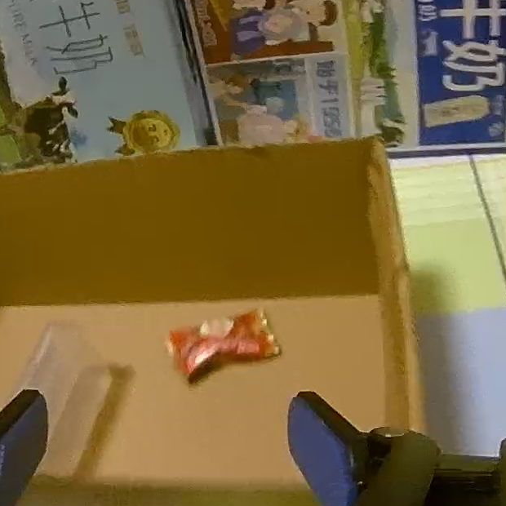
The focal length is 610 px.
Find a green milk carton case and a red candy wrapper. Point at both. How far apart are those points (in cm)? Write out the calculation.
Green milk carton case: at (39, 6), depth ≈ 43.6 cm
Red candy wrapper: at (239, 339), depth ≈ 40.4 cm
Offset in the image plane ≈ 28.8 cm
Depth offset = 43.6 - 40.4 = 3.2 cm
Distance = sqrt(offset in the image plane^2 + depth offset^2) = sqrt(28.8^2 + 3.2^2) = 29.0 cm
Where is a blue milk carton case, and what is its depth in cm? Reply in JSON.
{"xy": [339, 14], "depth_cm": 45.0}
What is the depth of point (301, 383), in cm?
38.0
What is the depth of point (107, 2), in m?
0.432
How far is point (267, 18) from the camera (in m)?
0.466
